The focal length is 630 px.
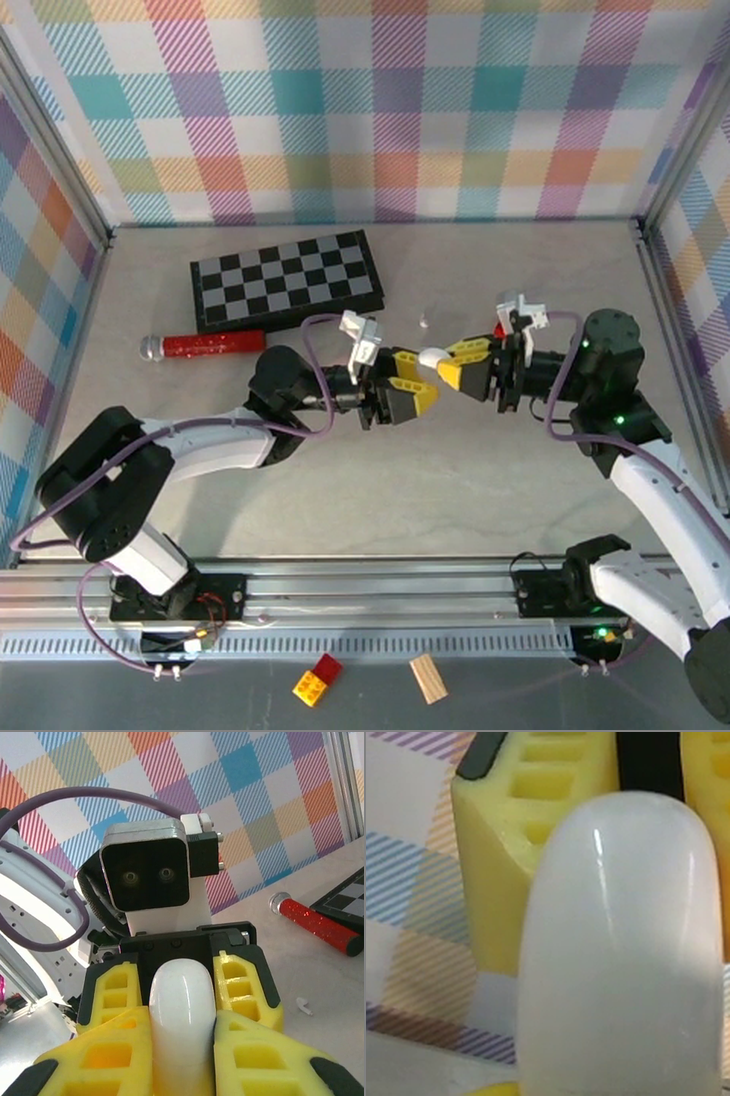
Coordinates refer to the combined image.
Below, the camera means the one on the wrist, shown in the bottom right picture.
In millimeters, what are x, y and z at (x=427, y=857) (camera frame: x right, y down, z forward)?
(-116, -57, 642)

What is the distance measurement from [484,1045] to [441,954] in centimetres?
11.3

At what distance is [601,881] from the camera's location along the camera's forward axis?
6.2 centimetres

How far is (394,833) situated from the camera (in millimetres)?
635

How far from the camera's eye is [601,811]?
68 mm

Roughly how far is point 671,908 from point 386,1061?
0.558 m

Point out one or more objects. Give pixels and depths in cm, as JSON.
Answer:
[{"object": "charging case", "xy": [623, 1023], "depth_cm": 5.7}]

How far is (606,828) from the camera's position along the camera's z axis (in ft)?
0.215

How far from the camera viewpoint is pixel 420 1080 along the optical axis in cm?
56.9

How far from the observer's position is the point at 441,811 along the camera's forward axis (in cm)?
62.6

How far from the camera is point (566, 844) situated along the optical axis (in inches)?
2.64

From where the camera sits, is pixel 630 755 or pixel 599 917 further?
pixel 630 755

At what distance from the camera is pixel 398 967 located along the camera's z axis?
67.8cm

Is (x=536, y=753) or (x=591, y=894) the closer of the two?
(x=591, y=894)

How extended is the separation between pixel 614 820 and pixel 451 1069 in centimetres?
55.7

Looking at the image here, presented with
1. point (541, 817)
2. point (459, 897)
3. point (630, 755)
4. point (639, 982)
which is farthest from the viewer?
point (459, 897)

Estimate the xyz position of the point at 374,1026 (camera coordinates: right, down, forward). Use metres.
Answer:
(-0.178, 0.117, 0.698)
